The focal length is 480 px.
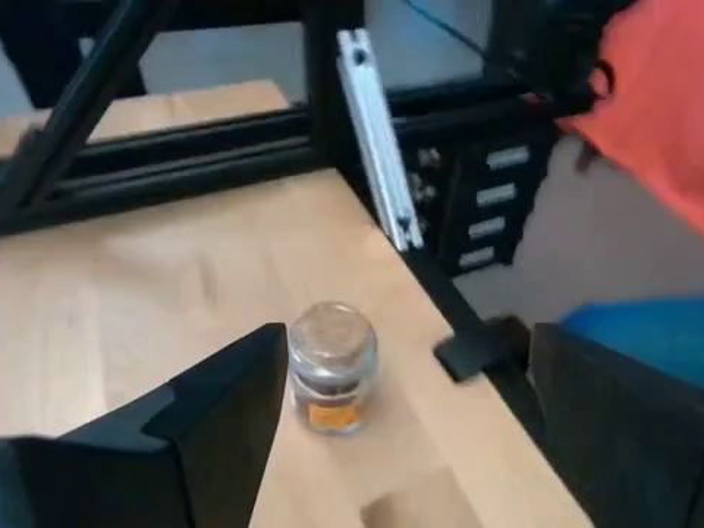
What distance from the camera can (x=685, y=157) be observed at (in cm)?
161.0

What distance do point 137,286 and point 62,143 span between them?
0.101m

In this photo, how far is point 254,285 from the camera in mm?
301

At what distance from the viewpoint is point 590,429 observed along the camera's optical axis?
0.082 m

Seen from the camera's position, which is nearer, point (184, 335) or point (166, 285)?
point (184, 335)

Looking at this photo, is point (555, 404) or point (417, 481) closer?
point (555, 404)

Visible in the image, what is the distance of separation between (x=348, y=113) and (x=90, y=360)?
23.7 centimetres

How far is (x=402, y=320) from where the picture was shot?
0.925 ft

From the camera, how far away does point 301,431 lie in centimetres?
23.2

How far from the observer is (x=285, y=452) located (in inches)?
8.83

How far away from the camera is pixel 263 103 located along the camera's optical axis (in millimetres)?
469

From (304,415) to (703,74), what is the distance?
6.071 feet

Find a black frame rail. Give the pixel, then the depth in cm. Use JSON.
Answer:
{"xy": [445, 292], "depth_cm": 29.7}

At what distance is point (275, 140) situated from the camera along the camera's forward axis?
398 mm

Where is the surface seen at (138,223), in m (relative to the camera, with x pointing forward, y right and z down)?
(0.341, -0.152, -0.029)

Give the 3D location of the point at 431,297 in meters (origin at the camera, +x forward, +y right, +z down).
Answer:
(0.294, 0.050, 0.020)

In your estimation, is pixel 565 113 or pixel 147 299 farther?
pixel 565 113

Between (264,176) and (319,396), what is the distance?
217mm
